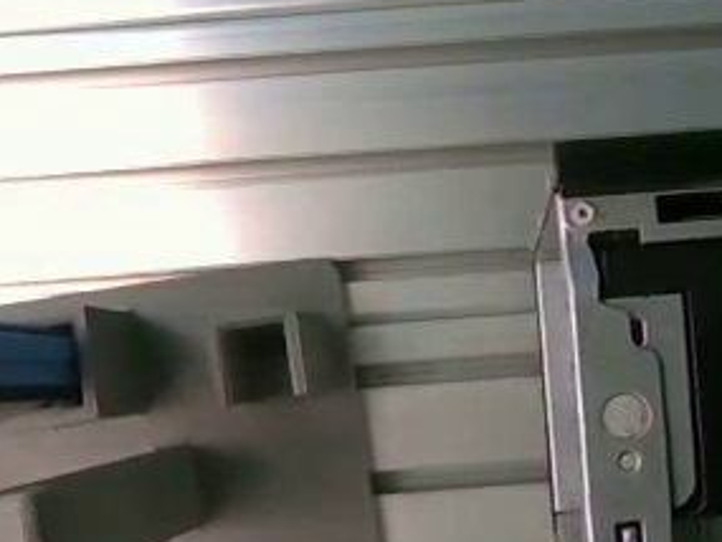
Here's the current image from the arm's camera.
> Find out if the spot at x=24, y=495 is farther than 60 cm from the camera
no
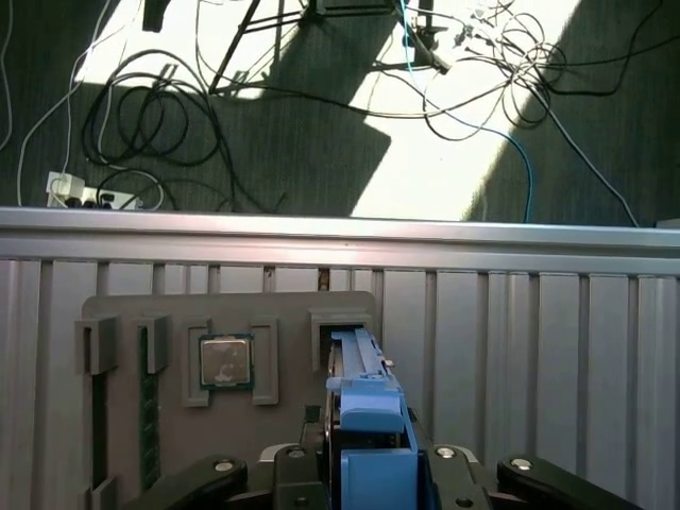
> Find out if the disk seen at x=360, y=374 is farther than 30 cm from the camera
no
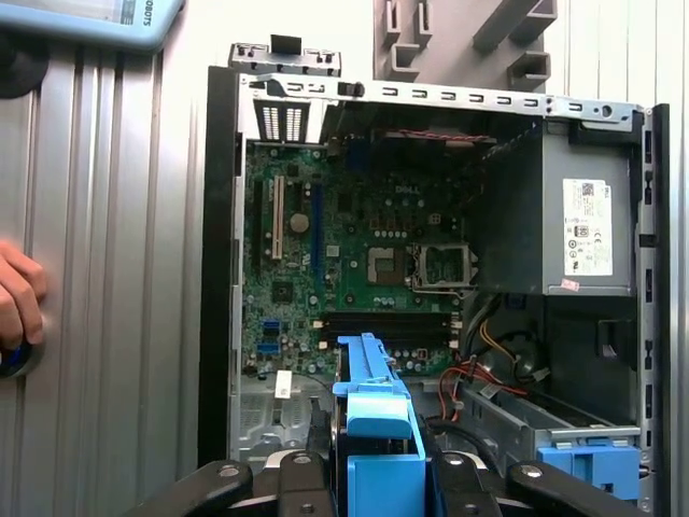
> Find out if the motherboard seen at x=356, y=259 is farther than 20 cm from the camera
yes
